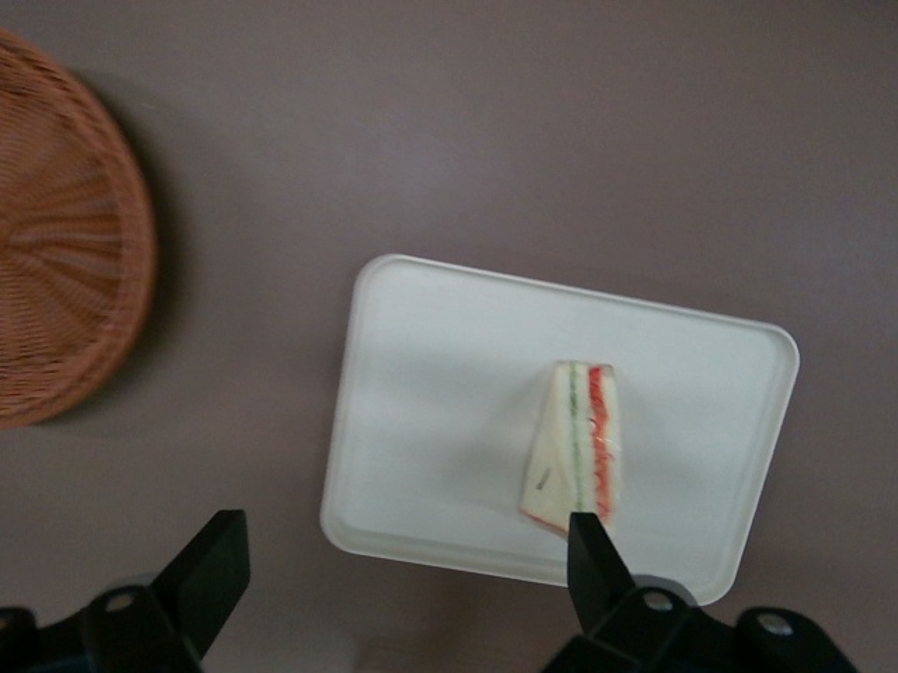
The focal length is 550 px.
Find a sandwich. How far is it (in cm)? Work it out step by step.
Pixel: (573, 446)
Endpoints: (562, 532), (590, 365)
Size in the image = √((590 − 562)² + (532 − 365)²) = 169 px
Physical size ≈ 15.3 cm
Depth = focal length × physical size / size in the image = 550 × 15.3 / 169 = 49.8 cm
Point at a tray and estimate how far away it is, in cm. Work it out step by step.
Pixel: (423, 419)
Endpoints: (338, 398), (766, 469)
Size in the image = √((766 − 338)² + (469 − 398)²) = 434 px
Physical size ≈ 38.0 cm
Depth = focal length × physical size / size in the image = 550 × 38.0 / 434 = 48.2 cm
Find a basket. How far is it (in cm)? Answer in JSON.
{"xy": [65, 253], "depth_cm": 42.8}
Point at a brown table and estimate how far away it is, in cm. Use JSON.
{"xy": [491, 126], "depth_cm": 42.8}
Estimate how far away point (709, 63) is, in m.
0.421
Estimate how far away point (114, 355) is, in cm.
40.1
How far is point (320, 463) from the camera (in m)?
0.473
